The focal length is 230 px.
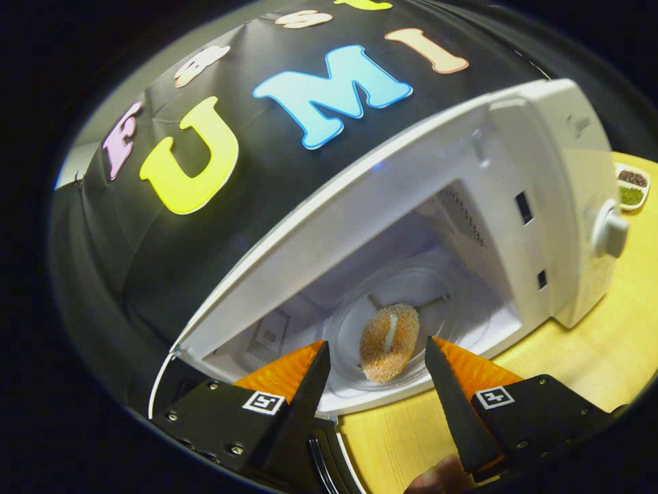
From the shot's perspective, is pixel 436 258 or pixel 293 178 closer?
pixel 436 258

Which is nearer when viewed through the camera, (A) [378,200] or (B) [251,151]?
(A) [378,200]

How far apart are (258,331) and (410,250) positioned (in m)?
0.311

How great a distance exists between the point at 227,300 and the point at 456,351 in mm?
145

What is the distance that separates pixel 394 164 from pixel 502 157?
0.064 metres

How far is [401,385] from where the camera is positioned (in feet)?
0.622

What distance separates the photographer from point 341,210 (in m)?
0.098

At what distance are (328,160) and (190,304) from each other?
1.976ft

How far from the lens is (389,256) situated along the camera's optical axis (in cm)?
40.0

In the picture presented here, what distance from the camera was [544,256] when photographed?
0.337 ft

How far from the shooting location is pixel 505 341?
0.482 feet

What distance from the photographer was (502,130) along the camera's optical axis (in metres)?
0.071

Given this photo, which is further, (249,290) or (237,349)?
(237,349)

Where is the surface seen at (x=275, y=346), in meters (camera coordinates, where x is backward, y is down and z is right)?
(-0.306, 0.174, -0.091)

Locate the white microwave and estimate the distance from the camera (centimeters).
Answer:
(537,178), 7.3 centimeters

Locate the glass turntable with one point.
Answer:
[427,288]

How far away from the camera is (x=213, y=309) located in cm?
13.3

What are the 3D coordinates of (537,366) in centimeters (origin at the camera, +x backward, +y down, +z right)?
(-11.2, 14.3, 20.4)

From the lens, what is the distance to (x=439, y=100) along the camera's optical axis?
373 mm
